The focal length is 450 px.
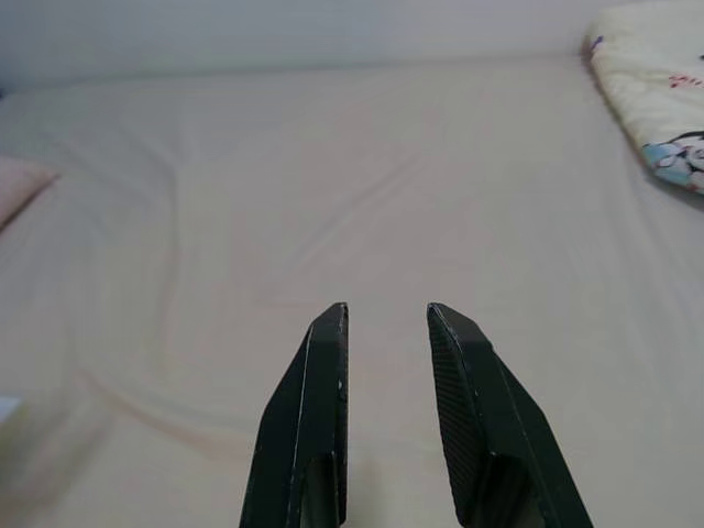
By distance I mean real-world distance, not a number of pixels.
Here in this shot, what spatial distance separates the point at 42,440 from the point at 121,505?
0.118 metres

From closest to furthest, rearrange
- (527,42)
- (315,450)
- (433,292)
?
(315,450)
(433,292)
(527,42)

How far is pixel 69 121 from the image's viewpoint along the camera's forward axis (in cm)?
90.1

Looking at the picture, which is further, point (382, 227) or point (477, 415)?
point (382, 227)

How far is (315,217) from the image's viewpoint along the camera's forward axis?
2.007 feet

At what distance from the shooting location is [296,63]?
0.919 m

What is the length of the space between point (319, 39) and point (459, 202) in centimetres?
50.2

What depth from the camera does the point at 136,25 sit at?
897 mm

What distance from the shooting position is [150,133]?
0.829 metres

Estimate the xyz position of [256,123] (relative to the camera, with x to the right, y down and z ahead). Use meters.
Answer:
(-0.169, -0.247, 0.809)

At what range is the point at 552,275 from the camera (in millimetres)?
496

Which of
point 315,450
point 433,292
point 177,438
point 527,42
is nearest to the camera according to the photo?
point 315,450

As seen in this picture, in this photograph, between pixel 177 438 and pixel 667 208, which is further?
pixel 667 208

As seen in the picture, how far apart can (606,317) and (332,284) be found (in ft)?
0.957

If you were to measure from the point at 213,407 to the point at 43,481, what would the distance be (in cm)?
16.0

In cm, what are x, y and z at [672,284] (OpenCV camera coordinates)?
(33.8, 2.4, 46.8)

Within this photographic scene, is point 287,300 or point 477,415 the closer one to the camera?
point 477,415

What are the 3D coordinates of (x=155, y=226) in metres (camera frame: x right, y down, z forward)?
(-0.280, -0.050, 0.643)

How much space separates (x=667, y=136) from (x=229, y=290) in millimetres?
584

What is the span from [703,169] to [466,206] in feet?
0.864

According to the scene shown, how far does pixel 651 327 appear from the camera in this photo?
1.436 feet

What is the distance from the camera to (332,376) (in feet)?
0.256

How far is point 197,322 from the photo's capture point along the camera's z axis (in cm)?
51.4
